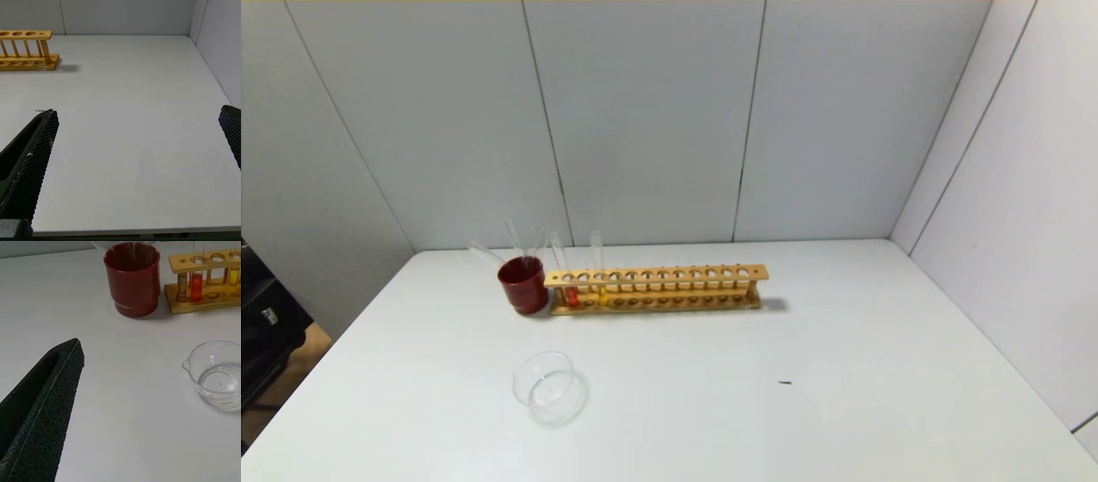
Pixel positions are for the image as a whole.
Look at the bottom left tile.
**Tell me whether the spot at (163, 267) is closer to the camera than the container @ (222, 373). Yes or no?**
no

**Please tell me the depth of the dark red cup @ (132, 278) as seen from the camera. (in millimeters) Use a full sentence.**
The depth of the dark red cup @ (132, 278) is 529mm.

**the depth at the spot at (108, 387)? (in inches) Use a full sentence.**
The camera is separated from the spot at (108, 387) by 20in.

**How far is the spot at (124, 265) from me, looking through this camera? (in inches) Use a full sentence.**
The spot at (124, 265) appears at a camera distance of 23in.

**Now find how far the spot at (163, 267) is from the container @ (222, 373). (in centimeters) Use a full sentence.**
The container @ (222, 373) and the spot at (163, 267) are 26cm apart.

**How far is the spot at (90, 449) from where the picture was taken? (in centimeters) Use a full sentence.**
In this image, the depth of the spot at (90, 449) is roughly 45cm.

